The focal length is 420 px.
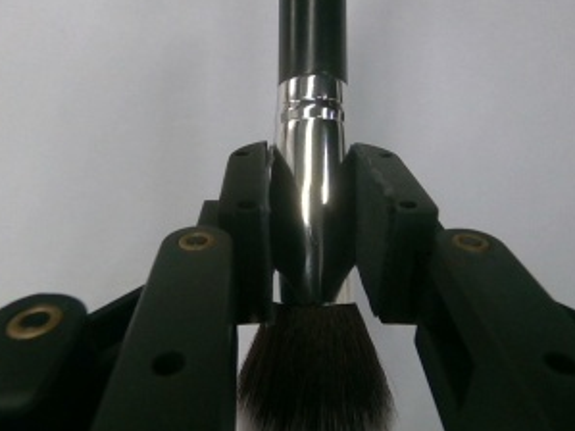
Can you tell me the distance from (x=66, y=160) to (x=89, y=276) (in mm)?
54

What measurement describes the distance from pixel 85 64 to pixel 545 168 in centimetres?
20.9

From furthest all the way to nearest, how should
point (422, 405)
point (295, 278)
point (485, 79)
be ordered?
point (485, 79), point (422, 405), point (295, 278)

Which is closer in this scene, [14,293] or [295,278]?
[295,278]

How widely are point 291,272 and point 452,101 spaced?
13.1cm

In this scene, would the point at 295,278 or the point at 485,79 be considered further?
the point at 485,79

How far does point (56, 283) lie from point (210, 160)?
3.33 inches

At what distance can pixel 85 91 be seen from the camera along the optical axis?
194 millimetres

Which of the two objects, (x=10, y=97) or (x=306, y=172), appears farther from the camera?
(x=10, y=97)

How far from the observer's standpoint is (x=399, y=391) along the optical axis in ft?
0.516

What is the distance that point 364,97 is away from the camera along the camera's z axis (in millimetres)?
181

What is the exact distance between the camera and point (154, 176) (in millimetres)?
183

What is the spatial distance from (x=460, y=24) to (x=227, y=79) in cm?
10.6

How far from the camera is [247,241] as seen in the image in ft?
0.236

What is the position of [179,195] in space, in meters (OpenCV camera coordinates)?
(-0.047, -0.009, 0.181)

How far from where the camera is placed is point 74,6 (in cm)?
20.4

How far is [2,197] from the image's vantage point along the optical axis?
0.188 metres

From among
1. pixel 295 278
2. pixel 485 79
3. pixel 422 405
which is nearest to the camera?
pixel 295 278

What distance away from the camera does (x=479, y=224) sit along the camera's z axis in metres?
0.167

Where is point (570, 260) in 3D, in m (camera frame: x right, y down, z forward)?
(0.110, 0.018, 0.161)

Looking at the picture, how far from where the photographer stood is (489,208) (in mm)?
168

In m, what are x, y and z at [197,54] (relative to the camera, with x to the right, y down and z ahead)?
(-0.042, -0.074, 0.192)

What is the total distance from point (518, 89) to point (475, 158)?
3.6 centimetres
